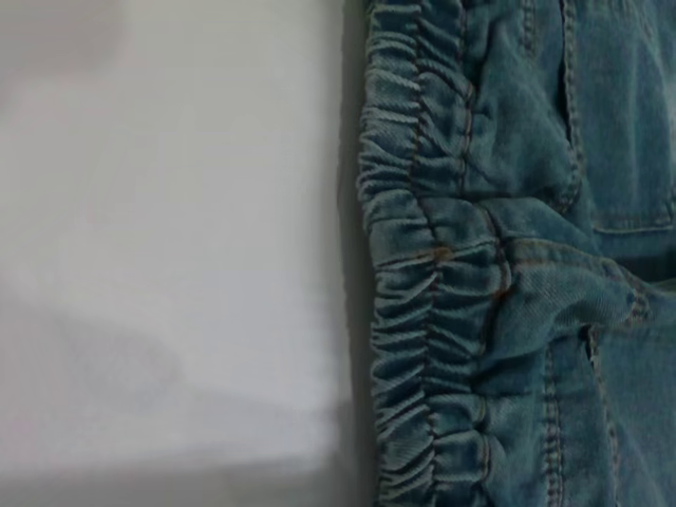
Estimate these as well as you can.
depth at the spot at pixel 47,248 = 13.7 cm
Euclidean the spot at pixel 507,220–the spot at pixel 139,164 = 11.0 cm
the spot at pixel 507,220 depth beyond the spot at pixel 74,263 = 5.8 cm
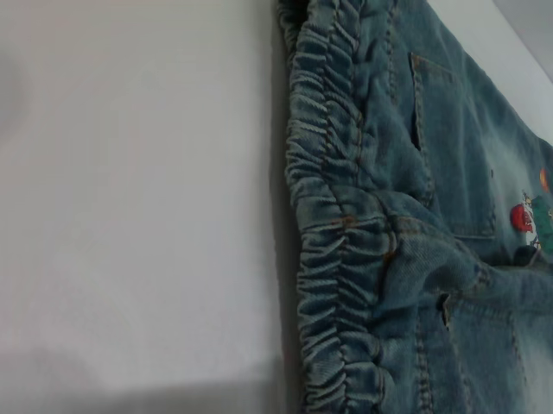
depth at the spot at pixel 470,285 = 25.8 cm
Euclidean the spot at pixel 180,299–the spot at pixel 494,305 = 21.3 cm
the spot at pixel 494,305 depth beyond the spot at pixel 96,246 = 15.7 cm
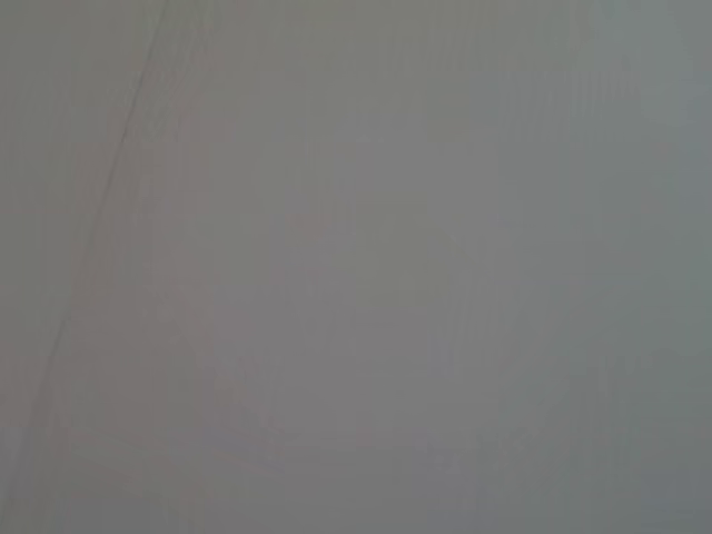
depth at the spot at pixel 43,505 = 25.0 cm
